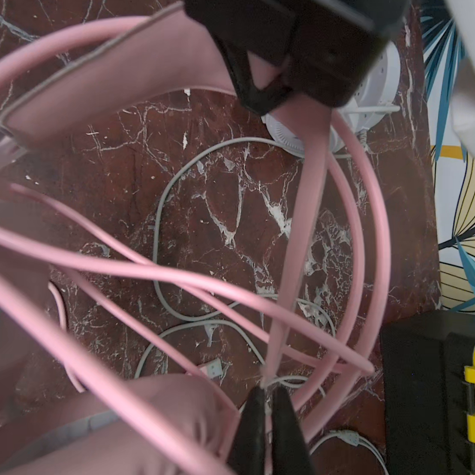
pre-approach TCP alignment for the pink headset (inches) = 1.7 to the left; 3.8 up
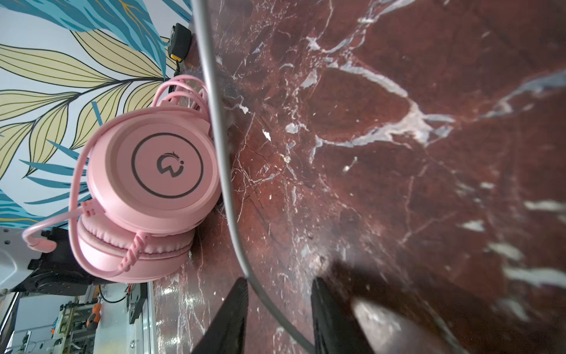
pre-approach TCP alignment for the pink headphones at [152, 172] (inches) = 3.7 to the left; 0.8 up
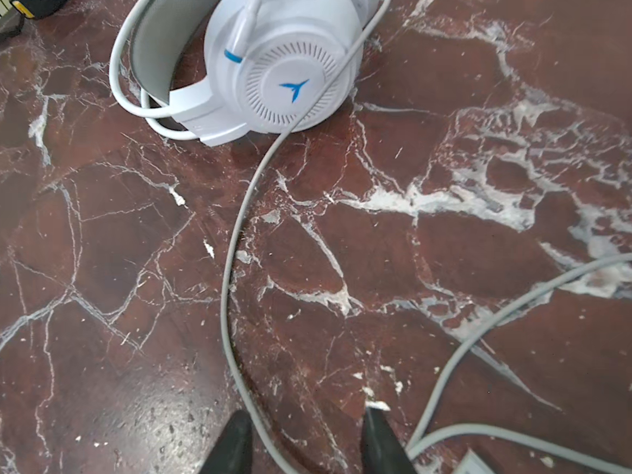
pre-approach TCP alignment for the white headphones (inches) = 0.4 to the left; 2.8 up
